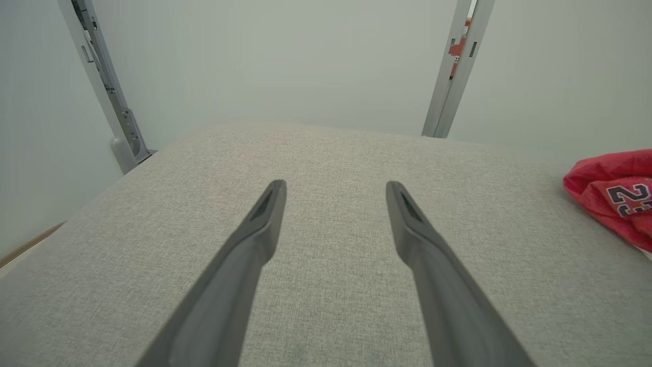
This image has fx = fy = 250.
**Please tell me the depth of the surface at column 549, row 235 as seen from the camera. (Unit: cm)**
24.2 cm.

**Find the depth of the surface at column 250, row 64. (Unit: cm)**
69.4 cm.

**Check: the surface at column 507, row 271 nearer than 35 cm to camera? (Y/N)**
Y.

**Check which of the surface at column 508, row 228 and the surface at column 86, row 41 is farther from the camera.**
The surface at column 86, row 41.

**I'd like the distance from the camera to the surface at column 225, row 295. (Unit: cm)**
6.2 cm.

